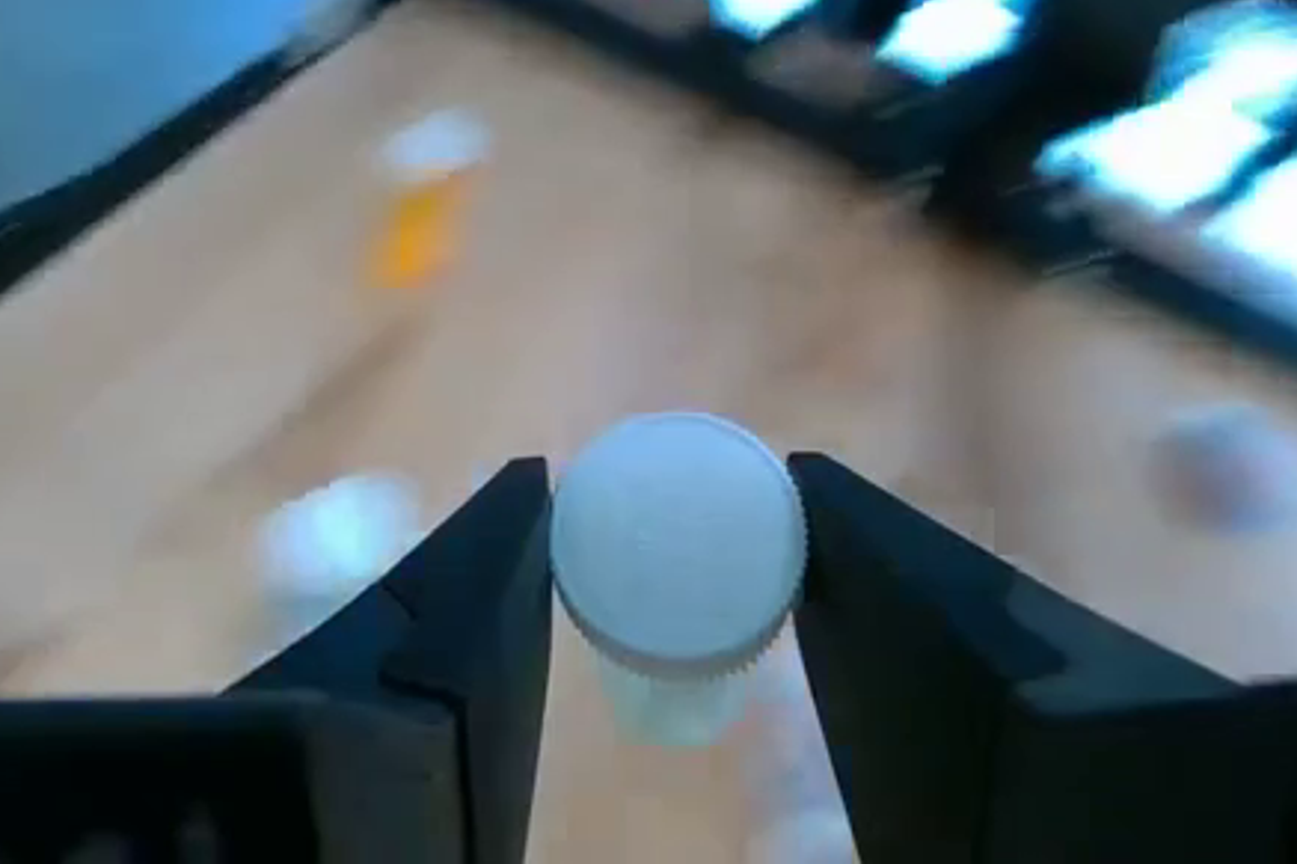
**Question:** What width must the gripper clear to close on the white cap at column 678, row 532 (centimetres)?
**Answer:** 2.4

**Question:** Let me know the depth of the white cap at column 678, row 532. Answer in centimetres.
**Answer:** 9.1

